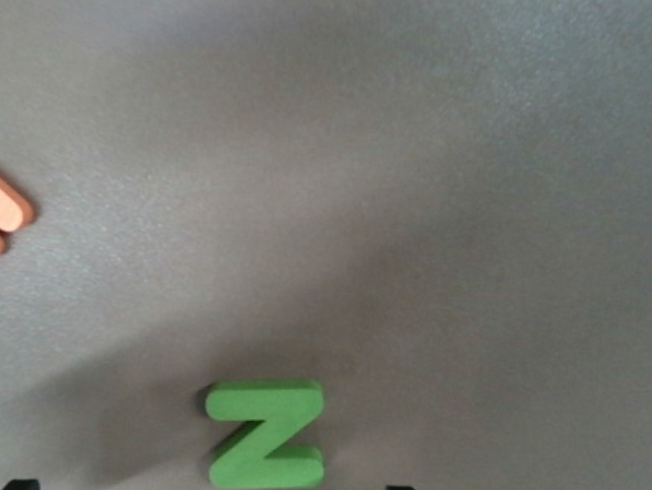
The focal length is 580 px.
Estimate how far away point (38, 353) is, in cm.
16.3
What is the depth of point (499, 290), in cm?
15.7
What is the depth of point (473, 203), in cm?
15.2
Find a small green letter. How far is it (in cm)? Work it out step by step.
Pixel: (256, 459)
Endpoints: (264, 380), (266, 487)
Apparent size = sqrt((266 - 264)**2 + (487 - 380)**2) = 107 px
Real size ~ 3.1 cm
Depth = focal length * real size / apparent size = 580 * 3.1 / 107 = 16.8 cm
